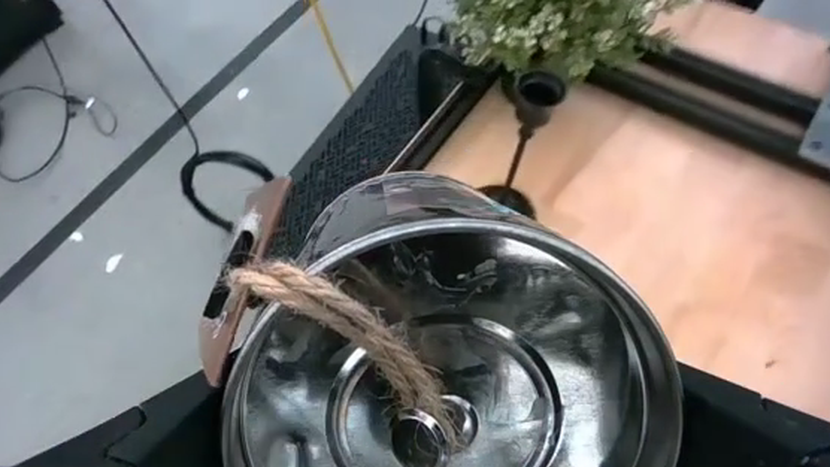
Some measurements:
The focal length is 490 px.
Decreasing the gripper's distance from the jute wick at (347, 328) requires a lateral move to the left.
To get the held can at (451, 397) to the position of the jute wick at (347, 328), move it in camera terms 1.7 cm to the left, 1.3 cm up and 0.8 cm back.
